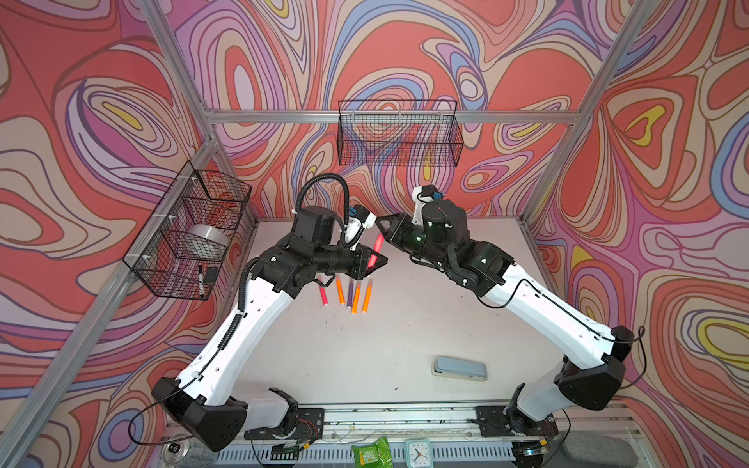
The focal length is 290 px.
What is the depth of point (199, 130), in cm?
91.5
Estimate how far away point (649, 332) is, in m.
0.705
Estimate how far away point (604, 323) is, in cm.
84.6
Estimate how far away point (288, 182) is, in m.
1.136
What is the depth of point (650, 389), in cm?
70.3
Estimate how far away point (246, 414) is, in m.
0.458
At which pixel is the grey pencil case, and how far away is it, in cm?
(457, 367), 79.9 cm
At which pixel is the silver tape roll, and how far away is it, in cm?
(207, 241), 71.3 cm
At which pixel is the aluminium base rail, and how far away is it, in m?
(454, 432), 0.734 m
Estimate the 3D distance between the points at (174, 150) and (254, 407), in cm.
72.1
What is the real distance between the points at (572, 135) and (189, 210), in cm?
122.9
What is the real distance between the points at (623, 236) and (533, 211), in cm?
47.4
